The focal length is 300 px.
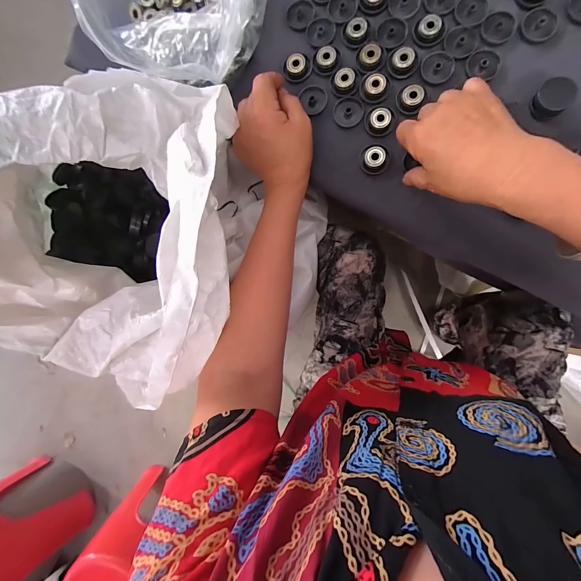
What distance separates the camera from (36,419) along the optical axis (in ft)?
3.527

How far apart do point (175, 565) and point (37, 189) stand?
429 mm

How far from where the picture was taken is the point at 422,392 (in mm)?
329

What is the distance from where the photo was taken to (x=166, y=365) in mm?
233

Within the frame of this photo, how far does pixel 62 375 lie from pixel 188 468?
1.026 m

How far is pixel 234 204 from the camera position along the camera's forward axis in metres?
0.396

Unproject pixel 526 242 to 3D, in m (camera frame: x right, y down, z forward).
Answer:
(0.255, -0.052, 0.319)

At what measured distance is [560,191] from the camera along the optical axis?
0.205 m

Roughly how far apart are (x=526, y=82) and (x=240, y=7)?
0.971 ft

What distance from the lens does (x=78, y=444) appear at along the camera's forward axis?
91.8 centimetres

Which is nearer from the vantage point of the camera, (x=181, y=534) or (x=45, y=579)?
(x=181, y=534)

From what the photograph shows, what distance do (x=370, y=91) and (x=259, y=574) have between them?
0.430 meters

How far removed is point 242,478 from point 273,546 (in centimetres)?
4.6

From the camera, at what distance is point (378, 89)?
32.7 cm

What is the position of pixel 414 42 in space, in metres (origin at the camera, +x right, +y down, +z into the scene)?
(0.139, -0.277, 0.330)

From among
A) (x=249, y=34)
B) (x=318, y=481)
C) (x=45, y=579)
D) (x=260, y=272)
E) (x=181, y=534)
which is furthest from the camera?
(x=45, y=579)

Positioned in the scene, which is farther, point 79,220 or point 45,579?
point 45,579

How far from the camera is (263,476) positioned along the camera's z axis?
22.2 cm

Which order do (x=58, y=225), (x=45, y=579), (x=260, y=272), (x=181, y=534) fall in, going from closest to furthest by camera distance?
1. (x=181, y=534)
2. (x=260, y=272)
3. (x=58, y=225)
4. (x=45, y=579)

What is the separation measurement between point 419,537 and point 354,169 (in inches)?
12.79

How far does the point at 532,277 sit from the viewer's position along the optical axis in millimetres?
326

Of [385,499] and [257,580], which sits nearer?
[257,580]

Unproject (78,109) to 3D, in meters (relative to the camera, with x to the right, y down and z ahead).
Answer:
(-0.187, -0.159, 0.260)
